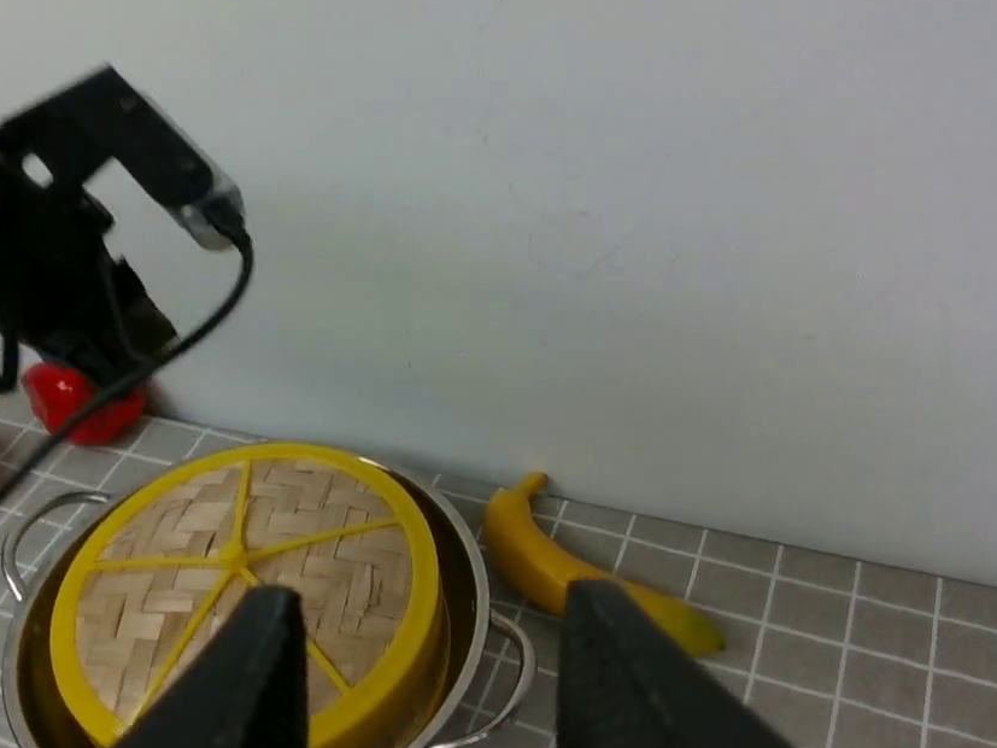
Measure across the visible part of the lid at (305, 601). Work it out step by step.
Real size ≈ 22.8 cm
Edge pixels: (59, 586), (439, 610)
Size in pixels = √((439 - 59)² + (610 - 586)²) = 381 px
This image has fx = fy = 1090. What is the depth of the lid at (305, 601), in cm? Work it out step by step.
Distance from the camera = focal length · real size / size in pixels = 1090 · 22.8 / 381 = 65.2 cm
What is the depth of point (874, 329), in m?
0.599
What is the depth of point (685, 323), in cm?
64.1
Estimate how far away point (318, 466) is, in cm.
67.8
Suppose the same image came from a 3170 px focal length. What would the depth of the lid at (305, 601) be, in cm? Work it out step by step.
Distance from the camera = focal length · real size / size in pixels = 3170 · 22.8 / 381 = 189.7 cm
